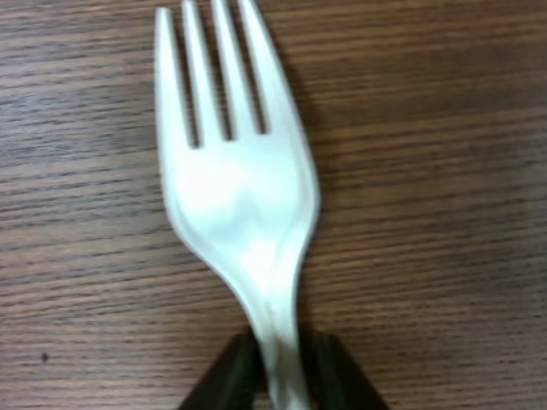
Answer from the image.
At what distance from the camera does the point at <176, 100> appear? Answer: Maybe 91 millimetres.
What distance separates the point at <297, 302> from the camera? Answer: I'd estimate 100 millimetres.
How far off is the point at <145, 231> from the point at <326, 268>? Answer: Looks like 42 millimetres.
Does the gap between the lens and the point at <153, 389> exceed 60 millimetres? Answer: yes
If you measured straight from the point at <176, 100> to the point at <12, 387> with a ruler, what would you get? Answer: Close to 77 millimetres.
Range to the point at <230, 103>? Answer: Estimated at 91 millimetres.
